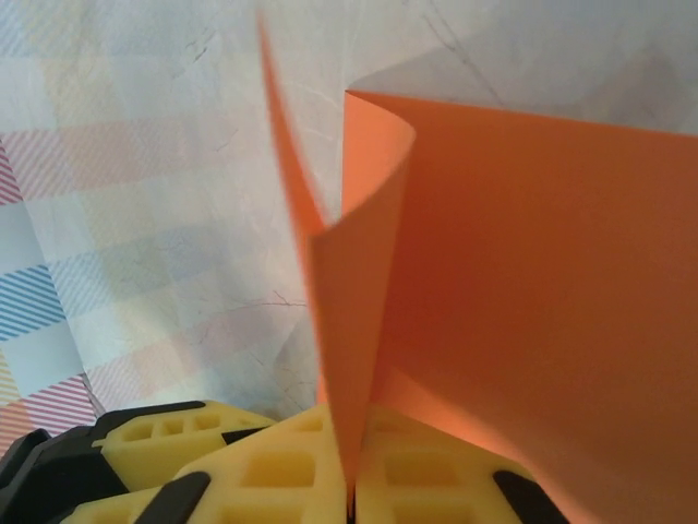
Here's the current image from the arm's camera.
Let me know the depth of point (502, 202).
A. 7 centimetres
B. 3 centimetres
A. 7 centimetres
What depth does the camera see point (520, 329) at?
A. 5 centimetres
B. 15 centimetres
C. 7 centimetres
D. 10 centimetres
C. 7 centimetres
Length of the straight line joining point (446, 57) and point (647, 430)?
A. 1 centimetre
B. 7 centimetres
C. 2 centimetres
D. 3 centimetres
B. 7 centimetres
depth check: point (647, 430) beyond point (110, 127)?
A. No
B. Yes
A. No
